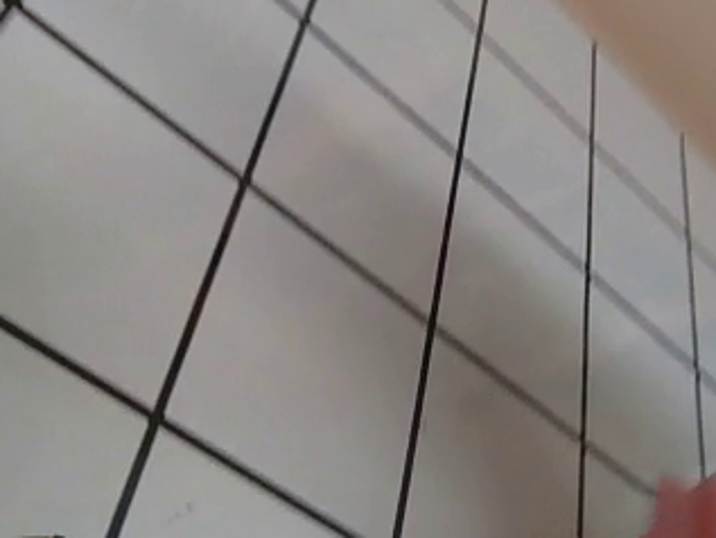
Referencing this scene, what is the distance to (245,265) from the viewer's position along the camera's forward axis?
0.306 metres

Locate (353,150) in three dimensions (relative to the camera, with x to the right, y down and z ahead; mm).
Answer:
(-2, -50, 374)

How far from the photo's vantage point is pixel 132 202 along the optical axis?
28.1 centimetres

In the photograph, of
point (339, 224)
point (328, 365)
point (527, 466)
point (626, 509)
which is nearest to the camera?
point (328, 365)

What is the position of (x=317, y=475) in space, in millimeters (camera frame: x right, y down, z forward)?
(-14, 68, 294)

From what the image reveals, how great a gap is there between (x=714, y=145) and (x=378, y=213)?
396mm

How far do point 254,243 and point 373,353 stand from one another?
0.206ft

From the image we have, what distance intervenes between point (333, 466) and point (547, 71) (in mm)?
319

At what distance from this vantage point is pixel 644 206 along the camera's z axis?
0.556 meters

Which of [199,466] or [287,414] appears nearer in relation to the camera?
[199,466]

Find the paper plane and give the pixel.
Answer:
(694, 532)

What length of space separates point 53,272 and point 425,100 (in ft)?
0.748

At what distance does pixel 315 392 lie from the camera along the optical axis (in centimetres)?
30.7

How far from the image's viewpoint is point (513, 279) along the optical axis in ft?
1.388

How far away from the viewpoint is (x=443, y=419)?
1.146 feet

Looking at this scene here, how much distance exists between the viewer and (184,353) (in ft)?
0.900

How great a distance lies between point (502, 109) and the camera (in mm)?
479

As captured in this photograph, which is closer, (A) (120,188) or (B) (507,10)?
(A) (120,188)
